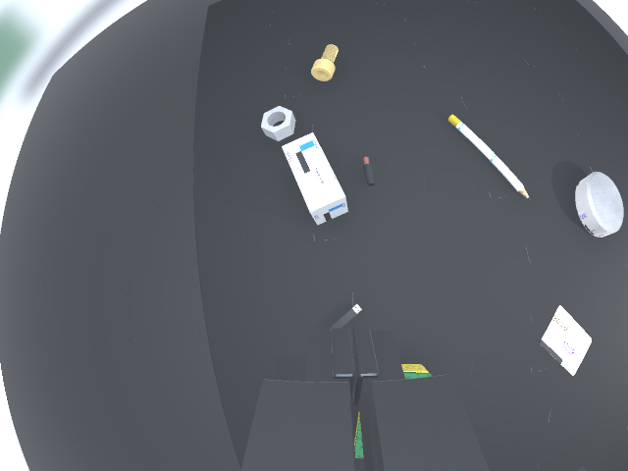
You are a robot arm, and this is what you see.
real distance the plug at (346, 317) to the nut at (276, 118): 262 millimetres
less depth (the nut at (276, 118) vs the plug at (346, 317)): the plug
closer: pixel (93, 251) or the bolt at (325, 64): the bolt at (325, 64)
